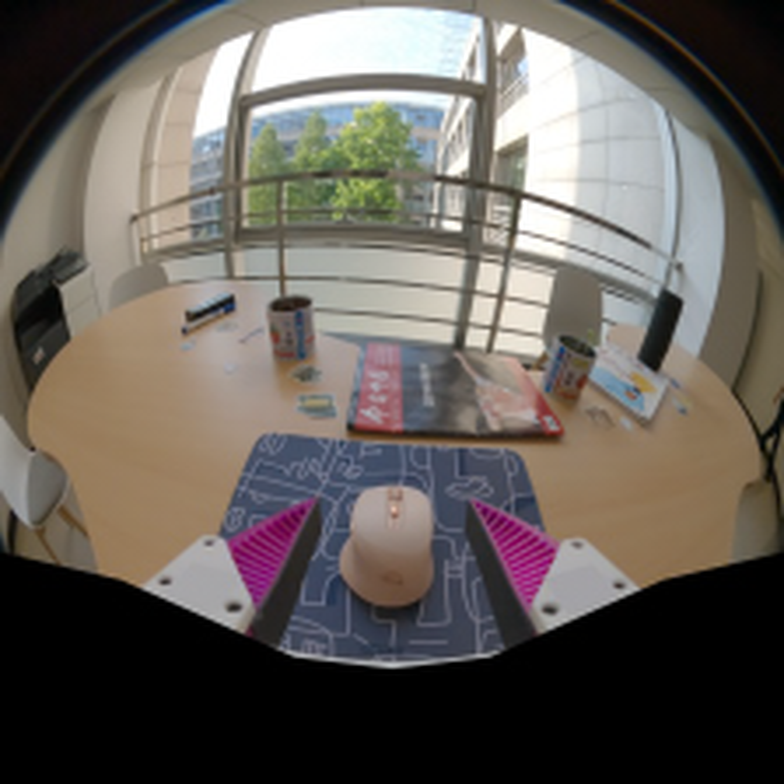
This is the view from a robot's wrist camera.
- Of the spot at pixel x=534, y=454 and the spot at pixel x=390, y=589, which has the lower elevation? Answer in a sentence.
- The one that's lower is the spot at pixel x=534, y=454.
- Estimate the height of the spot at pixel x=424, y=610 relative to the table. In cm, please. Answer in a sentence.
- Relative to the table, the height of the spot at pixel x=424, y=610 is 0.0 cm.
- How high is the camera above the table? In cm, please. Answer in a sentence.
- The camera is 24.7 cm above the table.
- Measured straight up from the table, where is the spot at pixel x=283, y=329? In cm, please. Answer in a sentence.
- The spot at pixel x=283, y=329 is 5.5 cm above the table.
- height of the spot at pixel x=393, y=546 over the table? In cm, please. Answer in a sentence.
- Measured up from the table, the spot at pixel x=393, y=546 is at 4.5 cm.
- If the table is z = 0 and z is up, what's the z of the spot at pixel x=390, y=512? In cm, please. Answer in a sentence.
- Measured up from the table, the spot at pixel x=390, y=512 is at 4.1 cm.
